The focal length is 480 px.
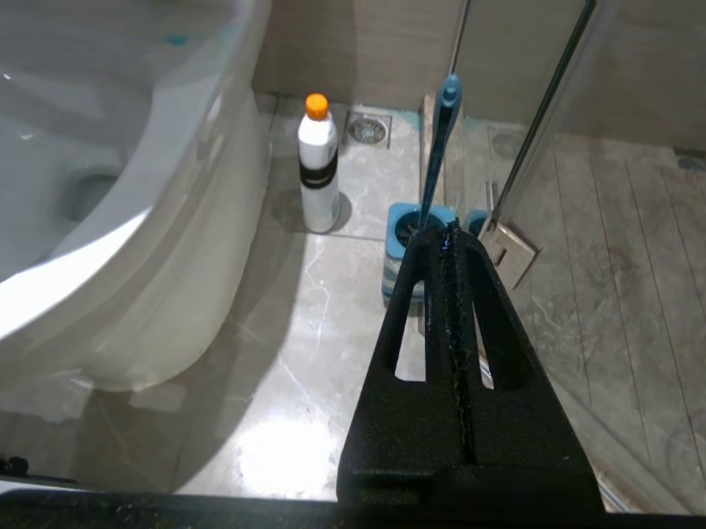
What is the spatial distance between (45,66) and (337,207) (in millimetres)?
446

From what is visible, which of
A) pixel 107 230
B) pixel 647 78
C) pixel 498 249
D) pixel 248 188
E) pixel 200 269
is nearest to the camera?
pixel 647 78

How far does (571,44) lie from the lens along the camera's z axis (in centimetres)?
34.5

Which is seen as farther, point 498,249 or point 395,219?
point 395,219

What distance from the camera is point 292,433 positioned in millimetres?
713

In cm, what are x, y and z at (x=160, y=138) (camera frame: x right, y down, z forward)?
(-18.1, -12.0, 46.7)

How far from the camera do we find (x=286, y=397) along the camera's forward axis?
2.426 feet

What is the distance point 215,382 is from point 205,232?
0.771ft

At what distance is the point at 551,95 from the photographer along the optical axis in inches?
14.95

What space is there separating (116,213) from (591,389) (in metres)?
0.673

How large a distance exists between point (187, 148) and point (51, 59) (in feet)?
0.898

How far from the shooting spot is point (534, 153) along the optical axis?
42.7 centimetres

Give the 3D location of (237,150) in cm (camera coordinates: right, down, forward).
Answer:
(-18.1, -18.3, 77.5)

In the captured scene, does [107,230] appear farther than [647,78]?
Yes

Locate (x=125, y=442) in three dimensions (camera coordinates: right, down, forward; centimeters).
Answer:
(-32.2, 25.4, 70.3)

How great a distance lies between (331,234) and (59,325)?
537 millimetres

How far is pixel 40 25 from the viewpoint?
22.32 inches

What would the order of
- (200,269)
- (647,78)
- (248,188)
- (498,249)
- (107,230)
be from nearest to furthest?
(647,78) < (107,230) < (498,249) < (200,269) < (248,188)

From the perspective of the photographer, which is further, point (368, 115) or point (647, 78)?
point (368, 115)

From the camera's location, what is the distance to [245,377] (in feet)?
2.471

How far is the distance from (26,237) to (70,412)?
0.919 feet

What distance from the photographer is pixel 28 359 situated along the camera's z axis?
0.404 m

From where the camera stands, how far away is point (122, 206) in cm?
42.8
